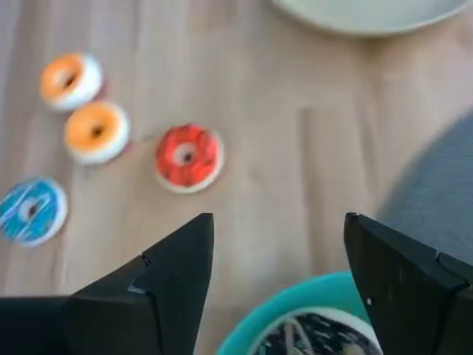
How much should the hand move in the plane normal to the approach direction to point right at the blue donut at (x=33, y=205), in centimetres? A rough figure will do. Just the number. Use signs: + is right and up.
(-17, -4)

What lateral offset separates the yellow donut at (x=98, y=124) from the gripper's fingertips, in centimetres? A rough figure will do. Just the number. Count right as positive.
-13

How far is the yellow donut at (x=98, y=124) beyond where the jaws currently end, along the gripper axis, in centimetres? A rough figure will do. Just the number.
14

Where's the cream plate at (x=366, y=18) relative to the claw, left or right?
right

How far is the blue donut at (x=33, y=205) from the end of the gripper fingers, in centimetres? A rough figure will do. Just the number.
20

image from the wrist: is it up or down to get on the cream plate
up

